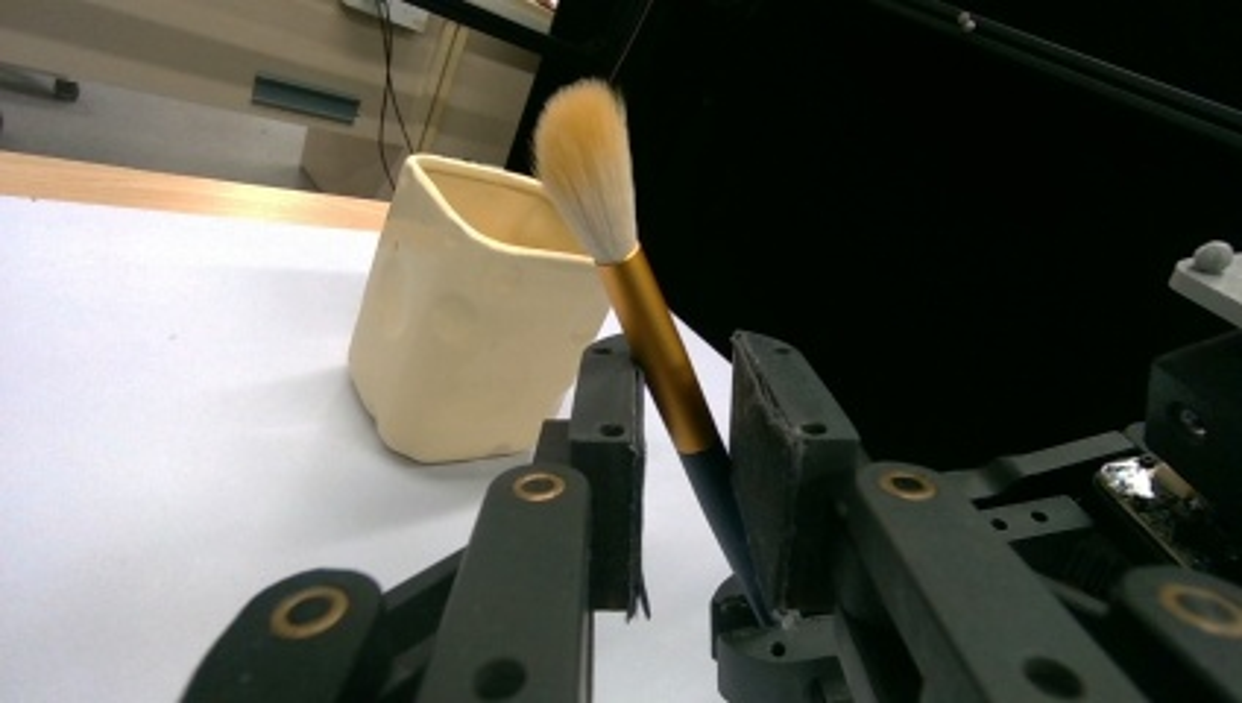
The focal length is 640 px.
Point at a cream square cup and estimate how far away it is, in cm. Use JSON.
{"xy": [484, 300], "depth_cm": 22.7}
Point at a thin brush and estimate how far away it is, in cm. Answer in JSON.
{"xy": [584, 171], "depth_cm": 7.4}
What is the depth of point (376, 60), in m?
1.379
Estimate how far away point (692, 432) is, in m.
0.084
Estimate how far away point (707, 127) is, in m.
1.197
